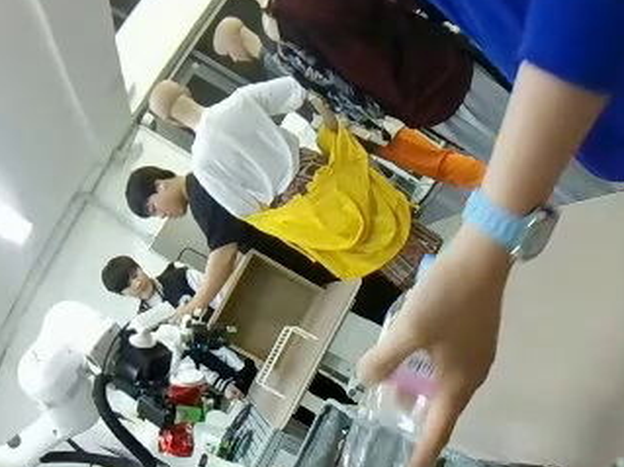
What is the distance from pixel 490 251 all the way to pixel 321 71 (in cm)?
181.1

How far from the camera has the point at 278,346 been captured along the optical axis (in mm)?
2457

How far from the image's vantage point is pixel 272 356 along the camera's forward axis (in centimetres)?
246.4

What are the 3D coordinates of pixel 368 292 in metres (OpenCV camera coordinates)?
(0.213, 0.221, 2.666)

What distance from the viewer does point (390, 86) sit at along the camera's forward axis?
7.135 ft

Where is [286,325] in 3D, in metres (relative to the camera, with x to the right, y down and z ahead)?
(-0.098, 0.343, 2.651)

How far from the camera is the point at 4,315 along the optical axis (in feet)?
16.591

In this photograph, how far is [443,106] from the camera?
2.197 metres

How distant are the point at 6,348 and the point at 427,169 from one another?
3815 mm

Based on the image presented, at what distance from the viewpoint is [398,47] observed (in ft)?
6.898

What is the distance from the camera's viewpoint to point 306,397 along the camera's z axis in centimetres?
230.9

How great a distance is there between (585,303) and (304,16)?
1.595 meters

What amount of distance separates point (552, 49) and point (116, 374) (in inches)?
31.43

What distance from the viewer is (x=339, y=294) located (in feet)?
8.433

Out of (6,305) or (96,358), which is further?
(6,305)

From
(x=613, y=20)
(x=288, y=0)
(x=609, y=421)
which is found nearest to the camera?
(x=613, y=20)

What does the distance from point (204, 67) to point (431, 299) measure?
5.554 m

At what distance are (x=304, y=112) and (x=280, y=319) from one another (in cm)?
78.2

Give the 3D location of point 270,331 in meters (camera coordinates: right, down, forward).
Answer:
(-0.157, 0.363, 2.634)

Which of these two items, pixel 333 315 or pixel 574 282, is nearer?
pixel 574 282

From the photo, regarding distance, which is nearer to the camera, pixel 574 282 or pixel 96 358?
pixel 574 282

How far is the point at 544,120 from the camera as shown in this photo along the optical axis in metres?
0.428

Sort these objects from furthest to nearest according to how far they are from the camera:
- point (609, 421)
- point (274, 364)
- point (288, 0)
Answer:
point (274, 364) → point (288, 0) → point (609, 421)
